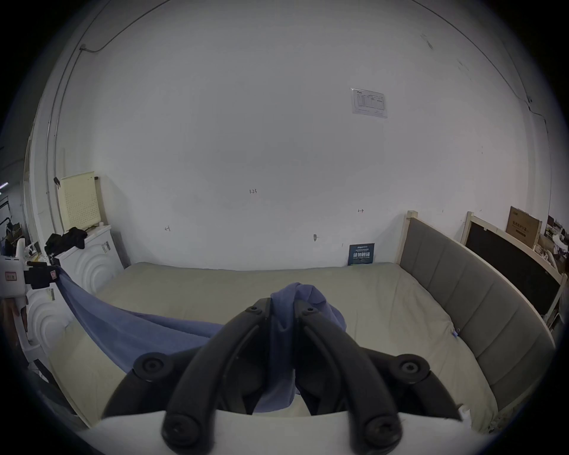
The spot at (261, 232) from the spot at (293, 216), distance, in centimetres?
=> approximately 20.6 centimetres
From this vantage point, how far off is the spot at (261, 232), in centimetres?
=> approximately 96.2 centimetres
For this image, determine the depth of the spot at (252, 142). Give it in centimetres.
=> approximately 79.5 centimetres
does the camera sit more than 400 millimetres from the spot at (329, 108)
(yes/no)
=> yes
